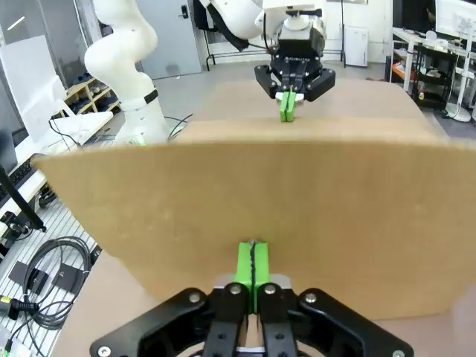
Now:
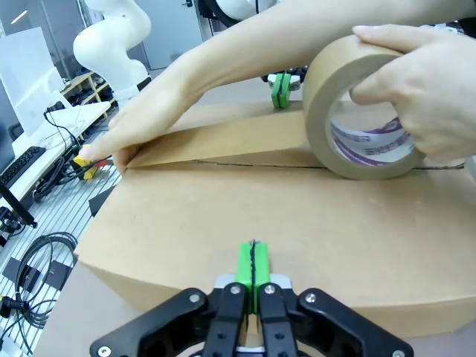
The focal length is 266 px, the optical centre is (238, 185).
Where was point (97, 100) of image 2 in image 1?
[94, 110]
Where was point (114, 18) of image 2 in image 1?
[124, 32]
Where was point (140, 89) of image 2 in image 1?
[147, 101]
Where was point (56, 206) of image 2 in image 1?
[62, 212]
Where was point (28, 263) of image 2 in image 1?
[36, 266]
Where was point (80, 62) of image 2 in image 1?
[91, 73]
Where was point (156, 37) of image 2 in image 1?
hidden
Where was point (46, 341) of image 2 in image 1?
[67, 335]
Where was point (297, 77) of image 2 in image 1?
[301, 95]
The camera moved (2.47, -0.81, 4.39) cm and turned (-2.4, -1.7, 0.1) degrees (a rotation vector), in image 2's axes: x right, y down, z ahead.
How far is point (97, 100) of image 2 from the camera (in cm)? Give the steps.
In image 1: (94, 110)
Lens distortion: too large to triangulate
Estimated depth ~ 265.2 cm
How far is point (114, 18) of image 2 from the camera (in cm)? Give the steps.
In image 1: (124, 32)
Lens distortion: too large to triangulate
Estimated depth ~ 53.1 cm
